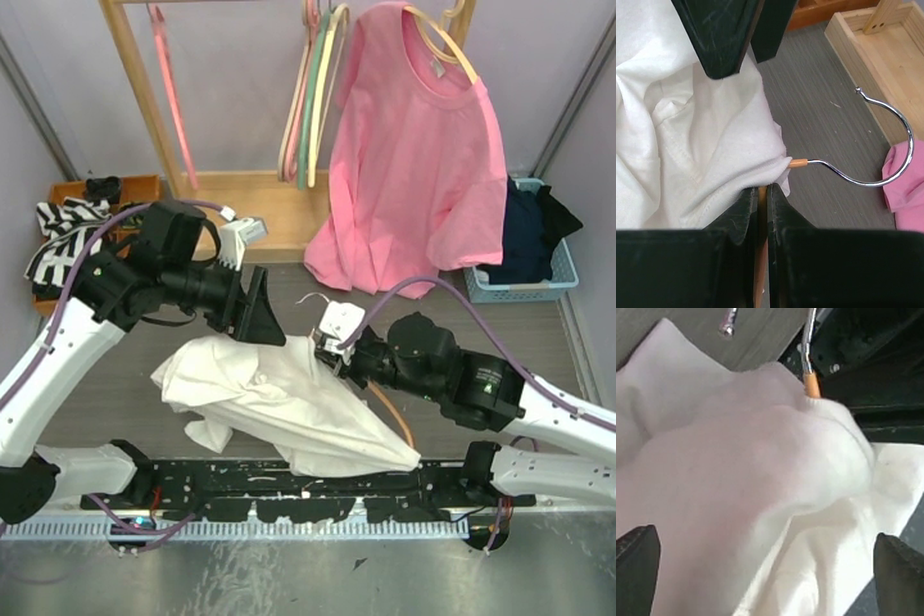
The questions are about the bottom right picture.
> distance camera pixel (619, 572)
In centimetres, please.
10.7 cm
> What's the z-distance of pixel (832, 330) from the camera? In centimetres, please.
53.7 cm
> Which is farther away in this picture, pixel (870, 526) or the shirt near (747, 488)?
pixel (870, 526)
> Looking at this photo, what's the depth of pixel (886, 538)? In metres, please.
0.132 m
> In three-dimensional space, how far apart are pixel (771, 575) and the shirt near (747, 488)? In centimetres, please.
7.0 cm
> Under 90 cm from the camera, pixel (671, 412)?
yes
